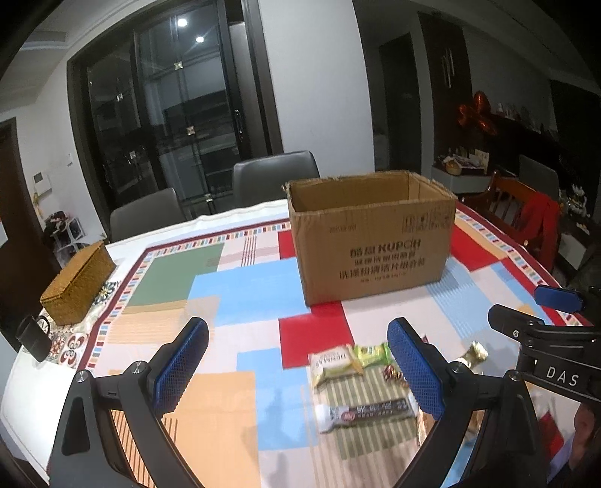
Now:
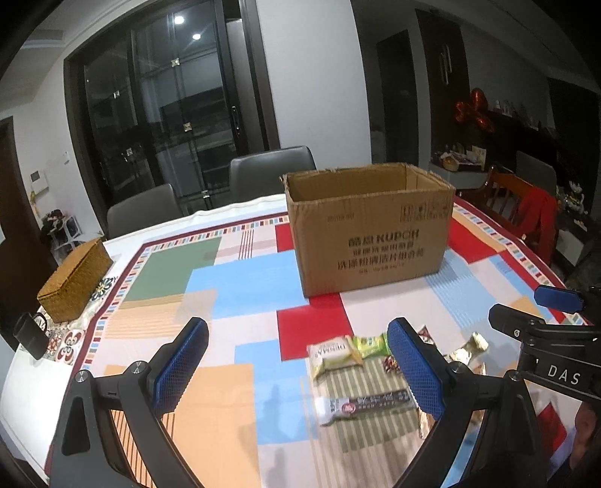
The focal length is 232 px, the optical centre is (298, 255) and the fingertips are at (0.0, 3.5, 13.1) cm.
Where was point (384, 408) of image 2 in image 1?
[383, 416]
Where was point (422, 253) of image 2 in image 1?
[424, 263]
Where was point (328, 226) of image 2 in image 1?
[330, 237]
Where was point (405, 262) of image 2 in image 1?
[406, 271]
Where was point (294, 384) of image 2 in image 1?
[295, 392]
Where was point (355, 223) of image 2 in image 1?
[357, 234]
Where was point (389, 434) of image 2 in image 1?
[387, 441]
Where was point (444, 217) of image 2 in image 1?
[446, 227]
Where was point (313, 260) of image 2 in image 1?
[315, 270]
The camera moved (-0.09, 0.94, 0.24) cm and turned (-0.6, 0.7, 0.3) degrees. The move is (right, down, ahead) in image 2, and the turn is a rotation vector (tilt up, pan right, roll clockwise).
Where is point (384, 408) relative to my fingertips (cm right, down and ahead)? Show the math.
In image 1: (383, 416)
Lens distortion: too large to triangulate
Depth by eye: about 18.2 cm
Right of the camera: about 8.6 cm
Down from the camera: about 15.3 cm
Offset = (right, down, depth) - fingertips = (8.6, 15.3, 18.2) - (0.0, 3.5, 13.1) = (8.6, 11.8, 5.1) cm
Between the fingers? no
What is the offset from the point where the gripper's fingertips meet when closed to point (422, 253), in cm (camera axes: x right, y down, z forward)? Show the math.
In image 1: (424, 263)
Lens distortion: too large to triangulate
Depth by eye: about 30.6 cm
Right of the camera: about 18.4 cm
Down from the camera: about -0.2 cm
Offset = (right, down, depth) - fingertips = (18.4, -0.2, 30.6) - (0.0, 3.5, 13.1) = (18.4, -3.7, 17.5) cm
Between the fingers? no
